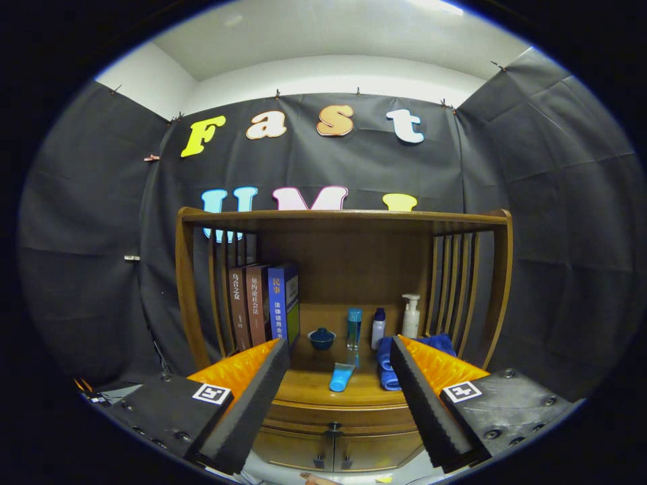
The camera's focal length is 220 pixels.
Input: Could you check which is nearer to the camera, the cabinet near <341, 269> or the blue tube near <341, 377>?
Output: The blue tube.
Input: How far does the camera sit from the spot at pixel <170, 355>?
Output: About 95 centimetres.
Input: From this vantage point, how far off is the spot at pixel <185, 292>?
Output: About 32 centimetres.
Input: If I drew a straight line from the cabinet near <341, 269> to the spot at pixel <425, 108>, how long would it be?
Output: About 125 centimetres.
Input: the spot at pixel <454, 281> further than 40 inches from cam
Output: No.
